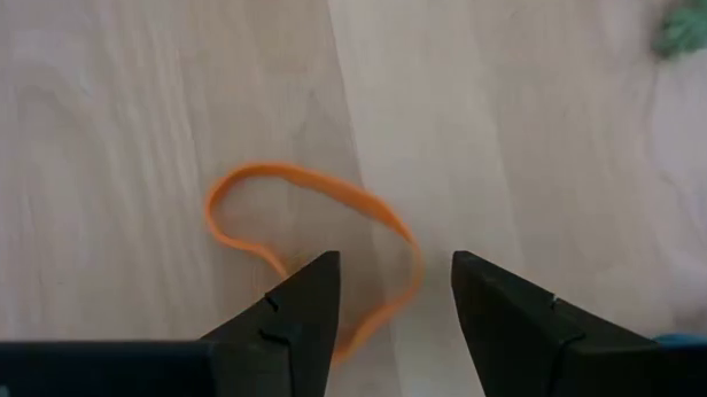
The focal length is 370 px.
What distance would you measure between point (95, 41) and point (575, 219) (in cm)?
15.3

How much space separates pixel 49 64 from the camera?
4.14 inches

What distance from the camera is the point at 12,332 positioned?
0.098 m

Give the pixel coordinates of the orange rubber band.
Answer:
(313, 239)

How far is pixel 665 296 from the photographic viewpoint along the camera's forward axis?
0.380ft

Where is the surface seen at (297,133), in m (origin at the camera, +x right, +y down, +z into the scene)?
(-0.016, -0.019, 0.110)

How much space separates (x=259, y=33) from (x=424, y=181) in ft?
0.218

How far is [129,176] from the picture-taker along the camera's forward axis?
0.342ft

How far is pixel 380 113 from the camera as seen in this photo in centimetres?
11.3

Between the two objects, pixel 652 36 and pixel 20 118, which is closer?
pixel 20 118

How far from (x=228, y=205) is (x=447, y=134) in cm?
6.8

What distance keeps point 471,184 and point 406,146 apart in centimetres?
2.3

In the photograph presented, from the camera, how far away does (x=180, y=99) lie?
108 mm

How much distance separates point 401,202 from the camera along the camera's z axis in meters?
0.111

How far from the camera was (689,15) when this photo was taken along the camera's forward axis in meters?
0.120

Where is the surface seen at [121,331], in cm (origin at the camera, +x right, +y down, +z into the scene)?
(-6.3, 3.6, 10.0)
